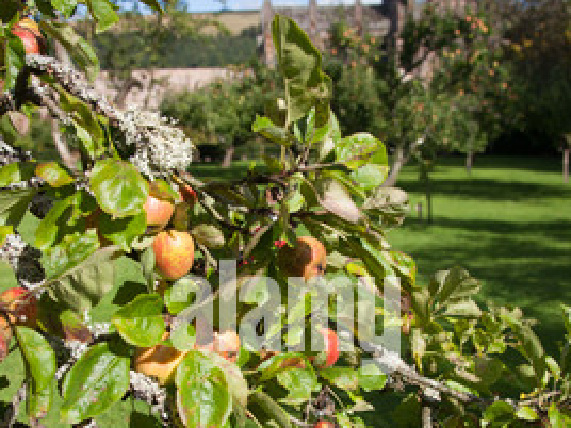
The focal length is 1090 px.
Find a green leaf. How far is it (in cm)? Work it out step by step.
Location: (301, 73)
Edges: (282, 15), (318, 124)
Size in the image = sqrt((318 - 282)**2 + (124 - 15)**2) = 115 px
True size ~ 9.2 cm
Depth = focal length * true size / size in the image = 1090 * 9.2 / 115 = 87.2 cm
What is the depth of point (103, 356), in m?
0.904
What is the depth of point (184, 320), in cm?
92.1
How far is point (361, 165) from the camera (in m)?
1.010
